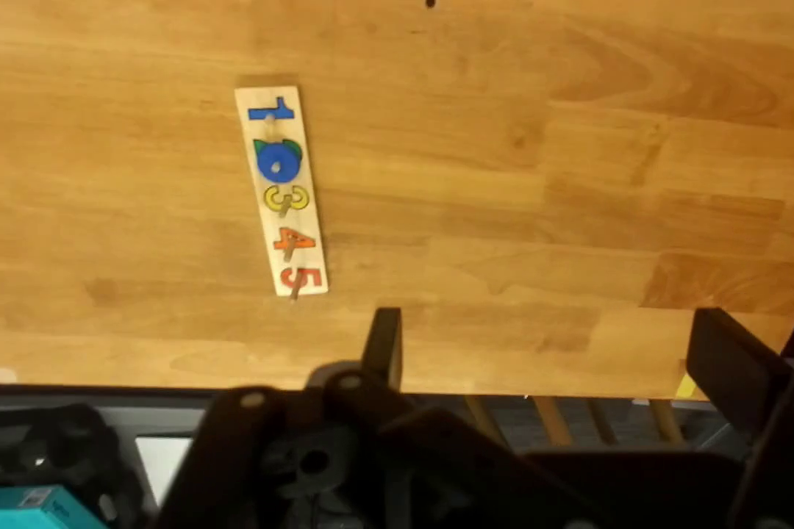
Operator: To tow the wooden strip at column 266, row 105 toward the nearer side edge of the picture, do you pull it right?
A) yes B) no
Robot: B
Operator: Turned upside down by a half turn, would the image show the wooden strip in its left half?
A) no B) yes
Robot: A
